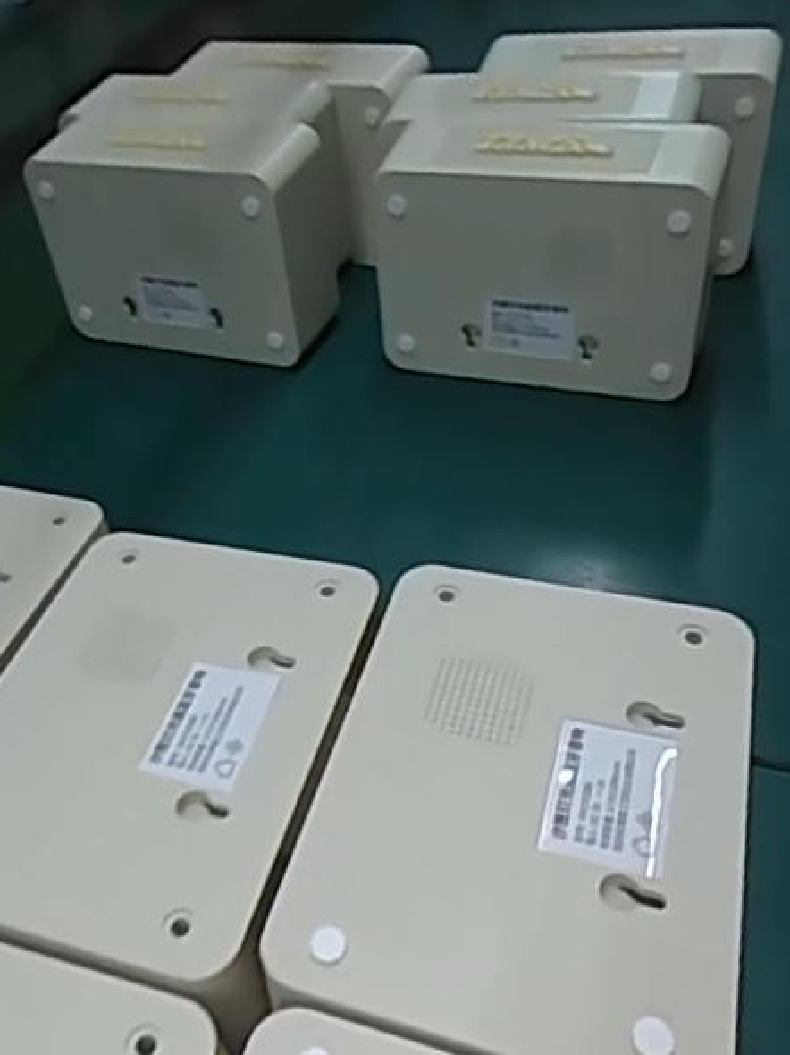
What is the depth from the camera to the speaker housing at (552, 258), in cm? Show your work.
Edges: (376, 266), (710, 266)
Physical span across the view ≈ 15.2 cm
Span in pixels = 710 − 376 = 334 px
Focal length ≈ 1030 px
Depth = focal length × physical span ÷ span in pixels = 1030 × 15.2 ÷ 334 = 46.9 cm
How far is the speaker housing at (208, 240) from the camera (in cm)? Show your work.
Edges: (34, 211), (349, 211)
Physical span across the view ≈ 16.9 cm
Span in pixels = 349 − 34 = 315 px
Depth = focal length × physical span ÷ span in pixels = 1030 × 16.9 ÷ 315 = 55.3 cm
